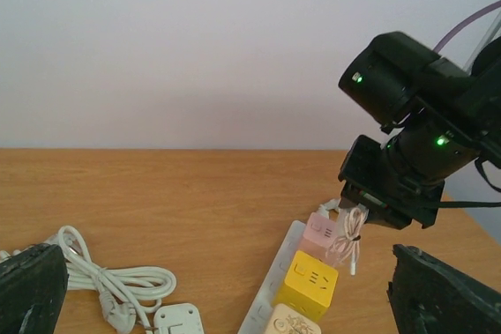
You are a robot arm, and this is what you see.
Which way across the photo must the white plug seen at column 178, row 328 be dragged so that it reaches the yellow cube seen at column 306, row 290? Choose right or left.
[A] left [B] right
[B] right
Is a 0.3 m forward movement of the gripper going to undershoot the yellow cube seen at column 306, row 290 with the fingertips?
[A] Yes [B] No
[B] No
